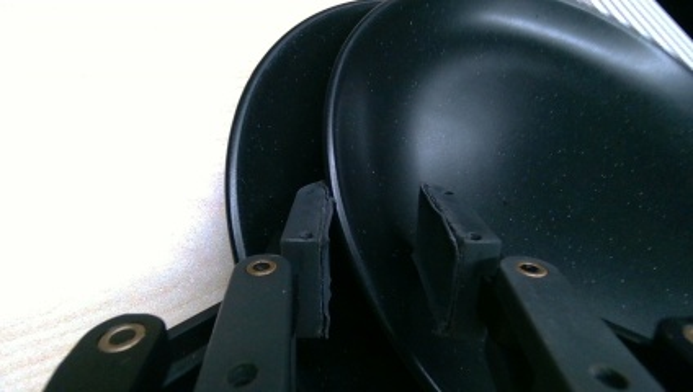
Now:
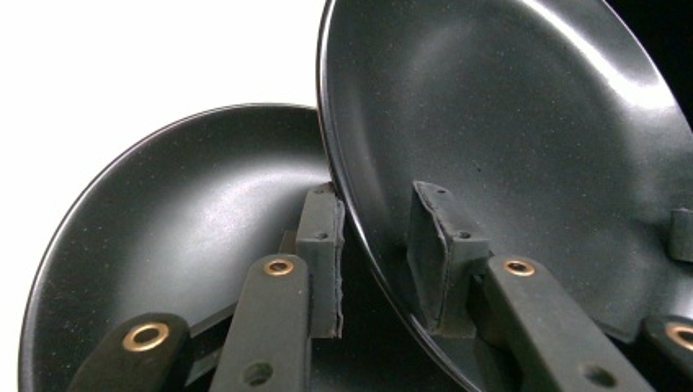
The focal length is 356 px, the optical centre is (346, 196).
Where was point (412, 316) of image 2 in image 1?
on the gripper
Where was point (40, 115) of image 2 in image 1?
[150, 20]
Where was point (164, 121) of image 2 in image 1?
[276, 31]
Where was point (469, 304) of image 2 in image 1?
on the gripper
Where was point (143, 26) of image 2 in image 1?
out of view
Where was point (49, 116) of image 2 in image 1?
[160, 22]
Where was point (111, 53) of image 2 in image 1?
out of view
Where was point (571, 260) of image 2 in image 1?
out of view
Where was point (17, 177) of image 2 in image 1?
[143, 87]
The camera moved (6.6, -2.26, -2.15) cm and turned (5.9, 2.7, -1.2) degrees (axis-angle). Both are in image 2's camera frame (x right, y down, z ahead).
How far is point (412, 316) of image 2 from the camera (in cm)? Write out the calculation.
Match in image 1: it moves with the camera, so can't triangulate
Depth ≈ 8.9 cm
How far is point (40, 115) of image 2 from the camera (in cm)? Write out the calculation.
Match in image 1: (150, 20)
Lens distortion: small
With the camera's turn undone = (150, 20) rotated by (-5.9, -2.7, 1.2) degrees = (140, 56)
Parallax in x = 140 - 40 = 100 px
Pixels from centre = 140 - 346 = -206 px
Depth = (focal length · move right - pixels from centre · move ahead) / parallax = (356 · 6.6 - (-206) · (-2.15)) / 100 = (2349.6 - 442.9) / 100 = 1906.7 / 100 = 19.1 cm
